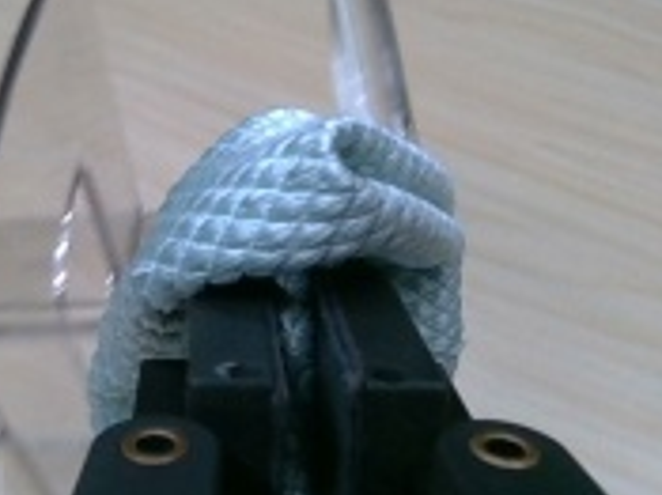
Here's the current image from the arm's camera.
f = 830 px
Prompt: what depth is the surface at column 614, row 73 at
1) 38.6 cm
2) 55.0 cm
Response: 1

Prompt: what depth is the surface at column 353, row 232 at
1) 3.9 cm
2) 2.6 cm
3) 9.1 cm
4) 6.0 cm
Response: 3

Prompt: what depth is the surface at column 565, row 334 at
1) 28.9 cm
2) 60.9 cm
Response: 1

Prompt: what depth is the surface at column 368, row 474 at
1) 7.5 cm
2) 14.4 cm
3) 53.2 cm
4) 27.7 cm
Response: 1

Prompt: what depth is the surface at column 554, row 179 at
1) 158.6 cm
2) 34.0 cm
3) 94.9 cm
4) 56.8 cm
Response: 2

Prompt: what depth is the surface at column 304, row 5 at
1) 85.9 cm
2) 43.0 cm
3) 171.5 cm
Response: 2

